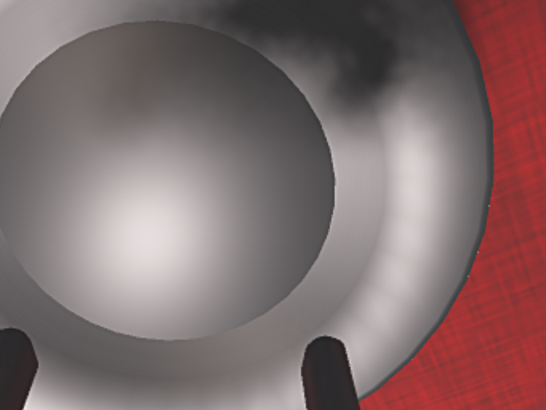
Query: How far into the scene is the plate @ (154,149), counting from the camera in cm? A rough figure will do.
Result: 19 centimeters.
Query: Looking at this photo, what's the depth of point (84,226) in cm? A rough figure will do.
Result: 20 centimeters.
Query: Camera-to-point (335,252) range in cm? A rough figure will do.
Result: 21 centimeters.
Query: Please tell me the depth of point (434,125) as seen from the camera. Use cm. A rough figure will do.
Result: 18 centimeters.
Query: Does point (124,64) or point (359,277) sit farther from the camera?
Result: Point (359,277).
Query: Could you work out the distance between point (84,226) and the plate @ (154,149) in cm? A rough figure will do.
Result: 5 centimeters.
